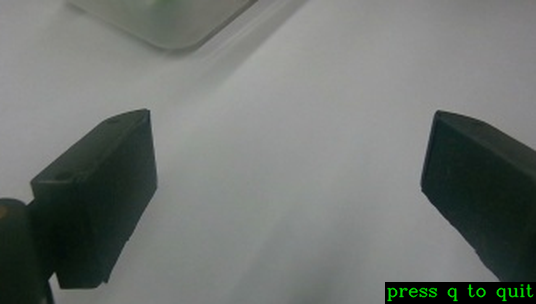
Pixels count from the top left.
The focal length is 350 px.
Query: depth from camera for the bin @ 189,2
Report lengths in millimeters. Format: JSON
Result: {"estimate_mm": 194}
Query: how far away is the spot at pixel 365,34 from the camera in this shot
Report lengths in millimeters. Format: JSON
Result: {"estimate_mm": 232}
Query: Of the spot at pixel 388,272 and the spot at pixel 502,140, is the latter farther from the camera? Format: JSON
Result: {"estimate": false}
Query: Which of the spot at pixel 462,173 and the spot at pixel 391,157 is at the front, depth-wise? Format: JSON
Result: {"estimate": "spot at pixel 462,173"}
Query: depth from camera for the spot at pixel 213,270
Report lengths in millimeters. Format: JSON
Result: {"estimate_mm": 143}
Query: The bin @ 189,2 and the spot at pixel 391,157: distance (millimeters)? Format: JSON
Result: {"estimate_mm": 138}
